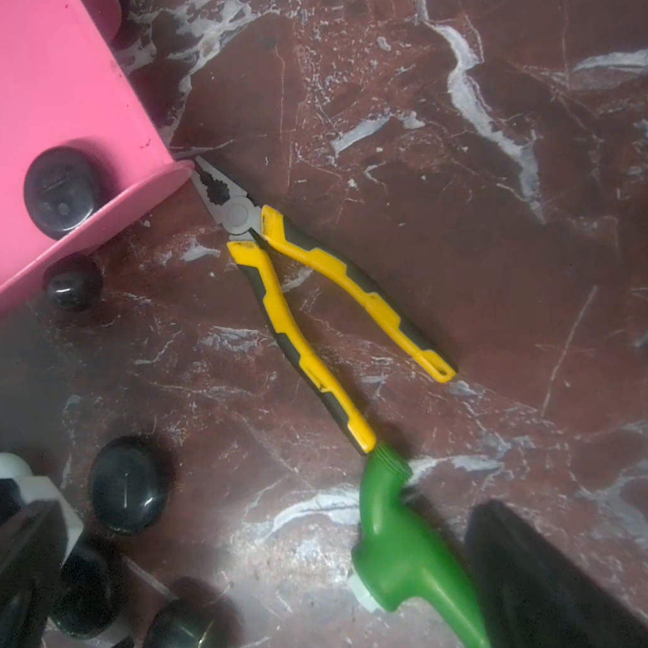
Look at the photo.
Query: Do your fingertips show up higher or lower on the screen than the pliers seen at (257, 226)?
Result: lower
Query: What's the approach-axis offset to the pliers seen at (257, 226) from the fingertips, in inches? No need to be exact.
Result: 6
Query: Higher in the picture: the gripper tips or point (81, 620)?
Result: the gripper tips
